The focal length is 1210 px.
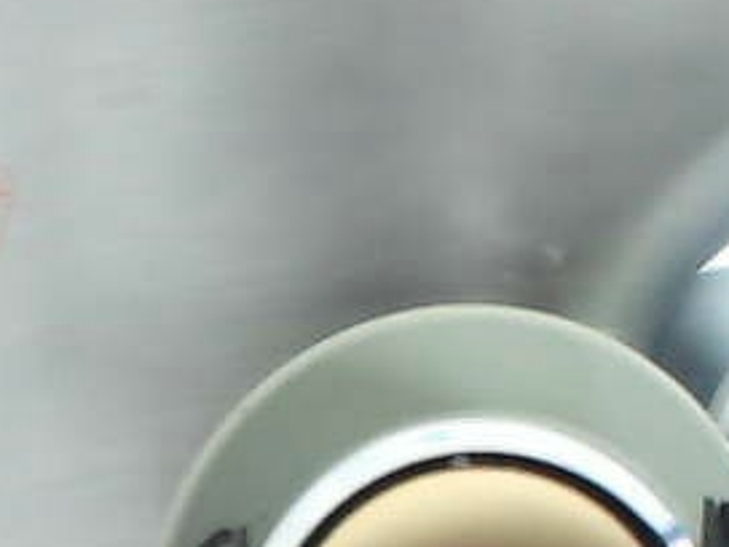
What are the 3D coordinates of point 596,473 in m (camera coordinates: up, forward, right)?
(-0.018, 0.110, 0.021)

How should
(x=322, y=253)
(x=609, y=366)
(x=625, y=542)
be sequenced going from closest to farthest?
1. (x=625, y=542)
2. (x=609, y=366)
3. (x=322, y=253)

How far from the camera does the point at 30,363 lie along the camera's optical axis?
1.399ft

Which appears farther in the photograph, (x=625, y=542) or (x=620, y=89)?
(x=620, y=89)

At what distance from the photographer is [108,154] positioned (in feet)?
1.44

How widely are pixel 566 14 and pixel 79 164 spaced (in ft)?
0.60

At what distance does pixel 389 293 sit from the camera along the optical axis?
0.42 m

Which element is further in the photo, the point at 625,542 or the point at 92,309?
the point at 92,309

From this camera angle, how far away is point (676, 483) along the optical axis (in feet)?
0.43

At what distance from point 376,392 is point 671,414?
3.4 centimetres

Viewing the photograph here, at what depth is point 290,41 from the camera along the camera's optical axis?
1.456 ft

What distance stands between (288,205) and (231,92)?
0.151 feet

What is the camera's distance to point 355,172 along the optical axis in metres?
0.43

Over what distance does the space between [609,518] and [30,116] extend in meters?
0.37

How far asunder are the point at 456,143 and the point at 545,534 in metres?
0.33

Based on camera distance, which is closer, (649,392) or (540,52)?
(649,392)

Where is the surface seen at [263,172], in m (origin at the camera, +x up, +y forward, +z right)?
(0.036, 0.435, -0.035)

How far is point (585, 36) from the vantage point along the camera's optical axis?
43.9 cm

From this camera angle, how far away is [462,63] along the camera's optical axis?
439 millimetres

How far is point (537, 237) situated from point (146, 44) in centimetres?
15.6

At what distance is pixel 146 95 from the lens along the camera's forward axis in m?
0.44

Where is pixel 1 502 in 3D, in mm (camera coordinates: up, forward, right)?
(-75, 419, -118)

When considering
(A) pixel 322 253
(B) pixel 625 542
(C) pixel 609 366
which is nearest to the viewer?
(B) pixel 625 542
